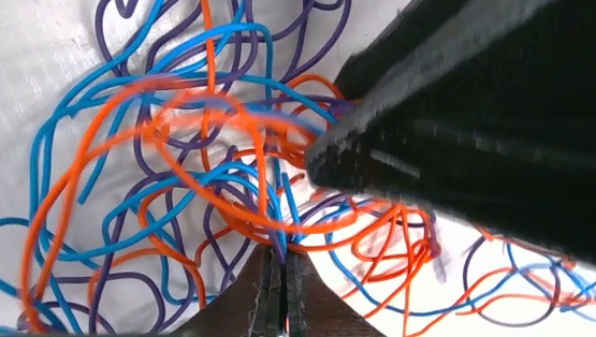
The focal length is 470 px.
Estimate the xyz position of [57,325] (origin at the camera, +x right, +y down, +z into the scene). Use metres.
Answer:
(-0.073, 0.048, 0.136)

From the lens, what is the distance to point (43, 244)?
0.130 metres

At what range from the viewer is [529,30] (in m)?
0.085

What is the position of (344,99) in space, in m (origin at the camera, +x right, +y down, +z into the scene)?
(0.015, -0.022, 0.155)

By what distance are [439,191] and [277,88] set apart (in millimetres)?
60

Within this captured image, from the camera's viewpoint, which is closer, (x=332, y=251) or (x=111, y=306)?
(x=111, y=306)

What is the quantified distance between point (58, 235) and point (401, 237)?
0.407 ft

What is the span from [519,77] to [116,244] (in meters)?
0.117

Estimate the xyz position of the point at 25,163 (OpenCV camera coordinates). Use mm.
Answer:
(-76, -1, 127)

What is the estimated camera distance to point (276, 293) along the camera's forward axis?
100 millimetres

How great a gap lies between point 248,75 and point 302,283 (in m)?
0.072

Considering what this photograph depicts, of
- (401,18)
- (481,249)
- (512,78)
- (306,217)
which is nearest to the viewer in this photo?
(512,78)

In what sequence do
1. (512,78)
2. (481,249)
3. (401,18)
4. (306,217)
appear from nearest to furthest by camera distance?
(512,78), (401,18), (306,217), (481,249)

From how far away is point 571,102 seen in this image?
0.090 m

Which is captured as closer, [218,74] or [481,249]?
[218,74]

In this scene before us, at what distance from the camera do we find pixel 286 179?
0.157m

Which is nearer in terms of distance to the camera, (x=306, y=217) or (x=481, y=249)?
(x=306, y=217)

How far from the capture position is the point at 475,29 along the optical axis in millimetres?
90

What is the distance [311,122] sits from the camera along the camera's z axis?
0.500 feet

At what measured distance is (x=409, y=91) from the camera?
0.104 m

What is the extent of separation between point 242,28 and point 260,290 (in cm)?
7.7

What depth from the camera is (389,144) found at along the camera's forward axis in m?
0.115

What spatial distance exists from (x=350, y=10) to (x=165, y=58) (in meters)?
0.064
